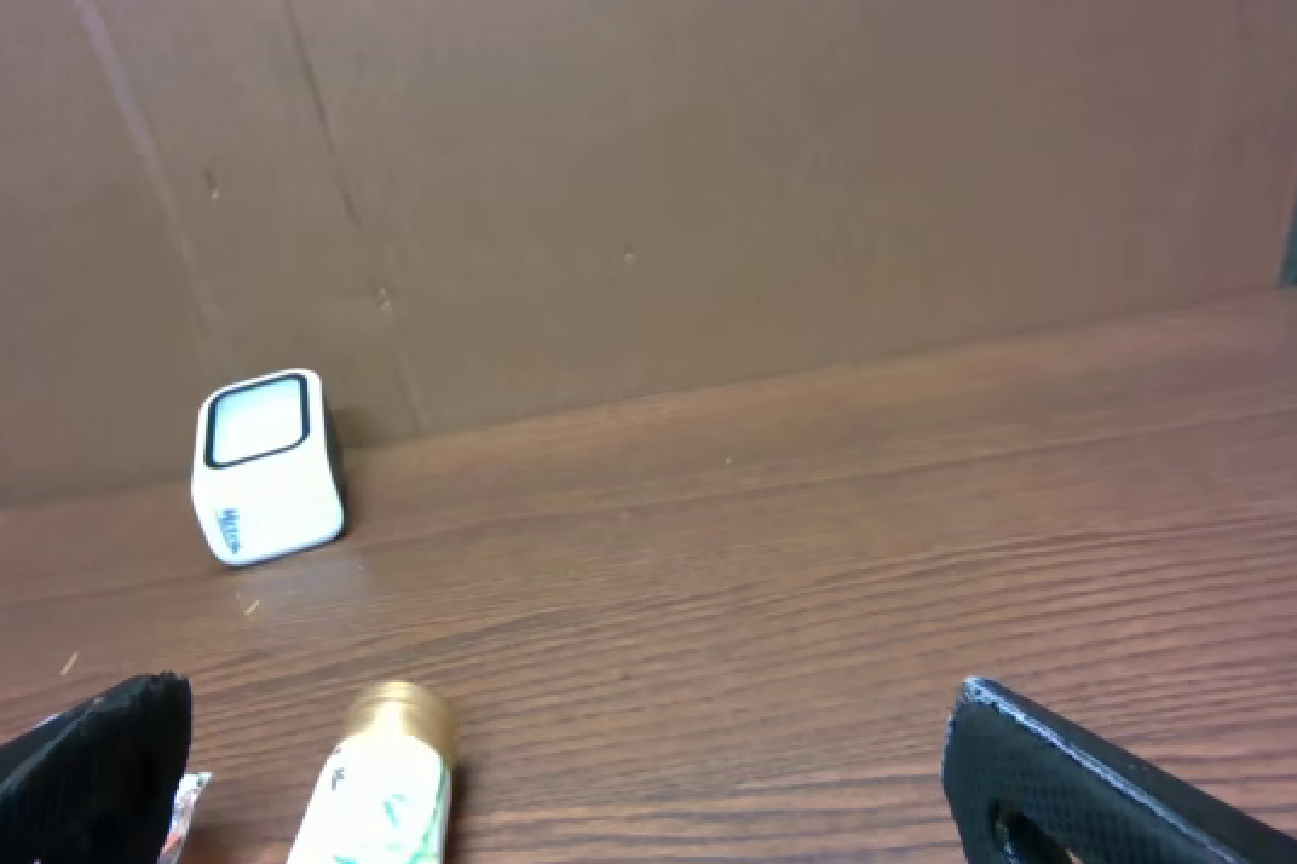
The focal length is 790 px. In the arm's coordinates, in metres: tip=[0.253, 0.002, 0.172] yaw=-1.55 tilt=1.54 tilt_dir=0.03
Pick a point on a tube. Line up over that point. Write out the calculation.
Tube: pixel (371, 826)
Where the gripper would land: below the picture
Gap right in the picture ≈ -0.095 m
Gap up in the picture ≈ 0.106 m
Picture right, in the arm's axes = (cos(yaw), sin(yaw)) = (cos(-1.55), sin(-1.55)) = (0.021, -1.000)
Picture up, in the arm's axes = (-sin(yaw), cos(yaw)) = (1.000, 0.021)
Move = gap right × picture right + gap up × picture up = -0.095 × (0.021, -1.000) + 0.106 × (1.000, 0.021) = (0.104, 0.097) m
New position = tip + move = (0.253, 0.002) + (0.104, 0.097) = (0.357, 0.099) m
Distance to move = √(0.104² + 0.097²) = 0.142 m
Lined up before the move (within 0.02 m)? 0.142 ≥ 0.02, so no
